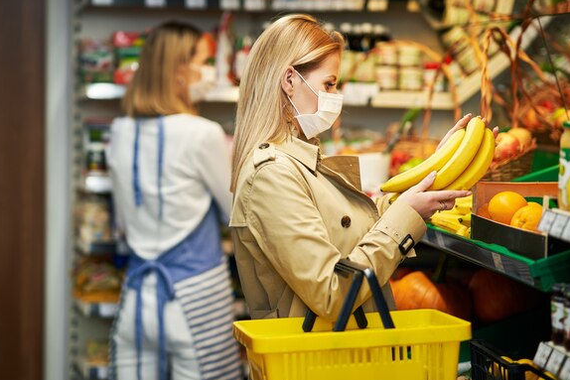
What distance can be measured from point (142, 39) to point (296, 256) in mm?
2867

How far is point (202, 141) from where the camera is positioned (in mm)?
3854

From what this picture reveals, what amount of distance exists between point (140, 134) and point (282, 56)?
176 cm

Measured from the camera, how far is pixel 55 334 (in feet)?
16.9

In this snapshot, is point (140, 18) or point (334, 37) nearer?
point (334, 37)

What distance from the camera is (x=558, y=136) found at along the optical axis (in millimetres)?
2877

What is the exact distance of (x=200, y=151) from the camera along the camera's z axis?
3.85m

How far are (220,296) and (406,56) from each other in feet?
4.82

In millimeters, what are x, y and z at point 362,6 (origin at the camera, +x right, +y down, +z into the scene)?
(388, -915, 4423)

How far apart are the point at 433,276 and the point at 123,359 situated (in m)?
1.58

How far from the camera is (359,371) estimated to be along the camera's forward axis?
6.44 feet

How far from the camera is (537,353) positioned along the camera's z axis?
1.86 metres

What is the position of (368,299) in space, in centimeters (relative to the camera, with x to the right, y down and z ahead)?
(21, 27, 224)

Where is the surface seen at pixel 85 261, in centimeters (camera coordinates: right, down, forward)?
(-109, 39, 486)

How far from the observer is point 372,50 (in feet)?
14.2

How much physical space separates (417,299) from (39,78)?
298 cm

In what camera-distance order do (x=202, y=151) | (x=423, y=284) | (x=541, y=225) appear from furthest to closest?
(x=202, y=151)
(x=423, y=284)
(x=541, y=225)

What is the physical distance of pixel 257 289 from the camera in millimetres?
2273

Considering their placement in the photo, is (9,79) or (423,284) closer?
(423,284)

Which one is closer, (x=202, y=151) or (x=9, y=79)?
(x=202, y=151)

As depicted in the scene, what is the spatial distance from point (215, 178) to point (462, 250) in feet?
5.66

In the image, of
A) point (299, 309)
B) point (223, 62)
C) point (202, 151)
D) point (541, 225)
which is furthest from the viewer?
point (223, 62)

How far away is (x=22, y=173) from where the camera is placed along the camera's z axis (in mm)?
5071
